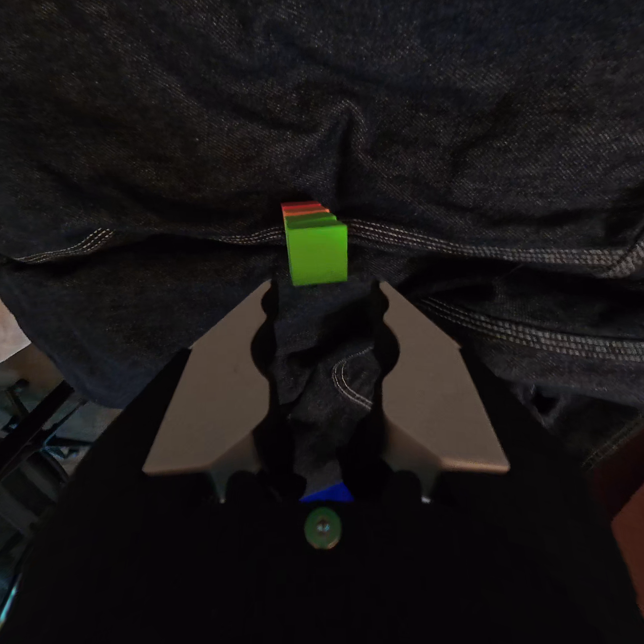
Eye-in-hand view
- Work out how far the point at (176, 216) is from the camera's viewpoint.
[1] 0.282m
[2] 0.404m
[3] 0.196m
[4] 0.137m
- [3]
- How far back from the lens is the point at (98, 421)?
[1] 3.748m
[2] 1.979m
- [2]
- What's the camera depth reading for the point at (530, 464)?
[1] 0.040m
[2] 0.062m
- [2]
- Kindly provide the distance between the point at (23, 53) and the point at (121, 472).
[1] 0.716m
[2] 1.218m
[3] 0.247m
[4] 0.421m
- [3]
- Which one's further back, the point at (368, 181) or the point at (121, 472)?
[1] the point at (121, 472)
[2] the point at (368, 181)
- [2]
